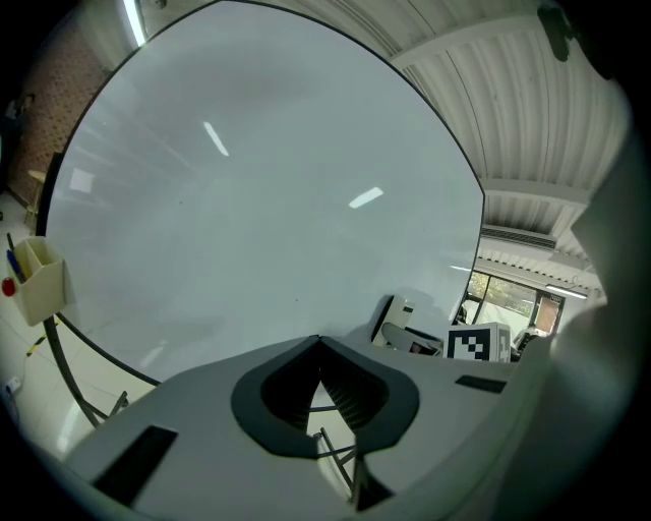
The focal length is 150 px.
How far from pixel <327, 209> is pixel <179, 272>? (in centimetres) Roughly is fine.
25 cm
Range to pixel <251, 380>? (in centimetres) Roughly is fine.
5 cm
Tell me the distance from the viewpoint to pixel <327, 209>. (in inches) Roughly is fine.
9 in
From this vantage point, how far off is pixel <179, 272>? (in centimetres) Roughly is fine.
18 cm
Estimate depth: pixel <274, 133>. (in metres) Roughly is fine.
0.20 m
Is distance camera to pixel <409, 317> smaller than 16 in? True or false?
True
